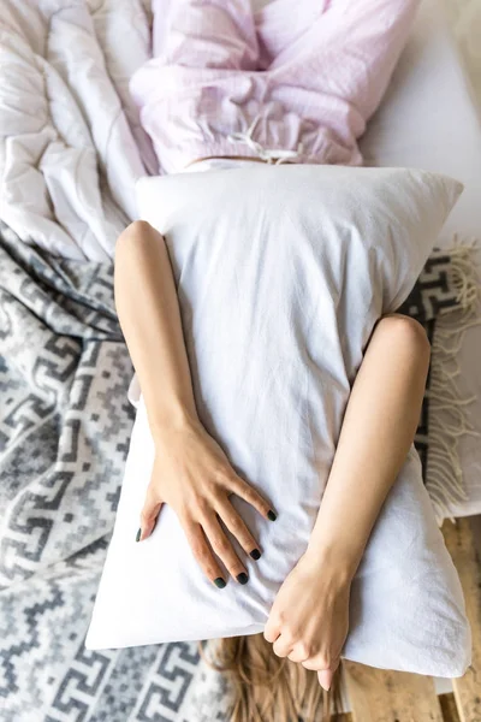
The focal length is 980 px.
- viewer distance to the white pillow: 111.5 cm
